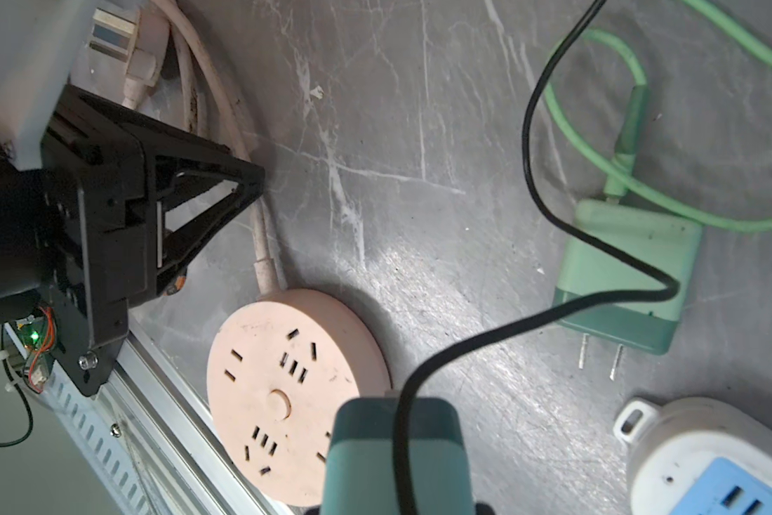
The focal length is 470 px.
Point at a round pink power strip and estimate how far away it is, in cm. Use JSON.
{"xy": [296, 356], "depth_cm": 22.9}
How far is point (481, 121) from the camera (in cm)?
20.5
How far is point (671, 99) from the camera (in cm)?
17.3
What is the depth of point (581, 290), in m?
0.17
